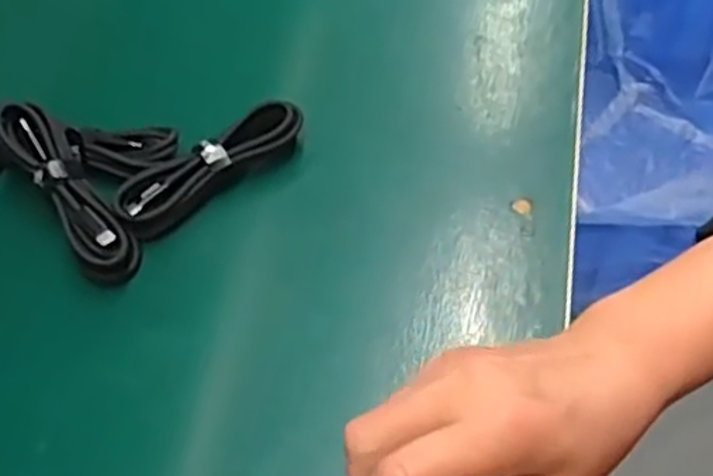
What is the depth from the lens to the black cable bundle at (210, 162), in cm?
47.6
